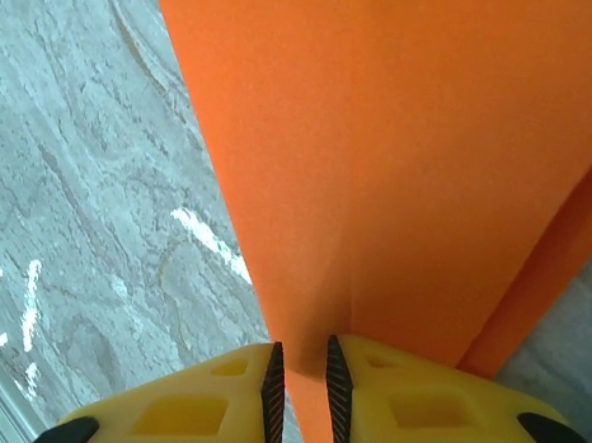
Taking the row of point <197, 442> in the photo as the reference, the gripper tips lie above it.
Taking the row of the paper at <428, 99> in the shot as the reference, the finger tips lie below it.
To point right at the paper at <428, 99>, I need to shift 2 cm right and 5 cm up.
